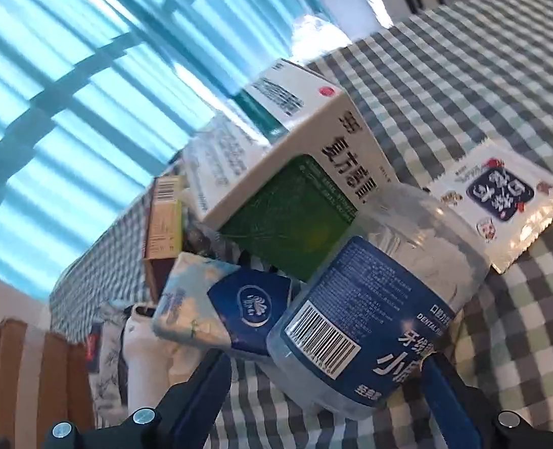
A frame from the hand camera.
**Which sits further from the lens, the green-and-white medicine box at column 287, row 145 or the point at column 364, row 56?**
point at column 364, row 56

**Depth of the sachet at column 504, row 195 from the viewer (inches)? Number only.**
4.7

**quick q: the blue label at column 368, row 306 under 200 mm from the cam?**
Yes.

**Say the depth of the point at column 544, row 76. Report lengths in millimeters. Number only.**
139

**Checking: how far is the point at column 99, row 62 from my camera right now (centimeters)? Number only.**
121.5

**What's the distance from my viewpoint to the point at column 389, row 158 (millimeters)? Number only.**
186

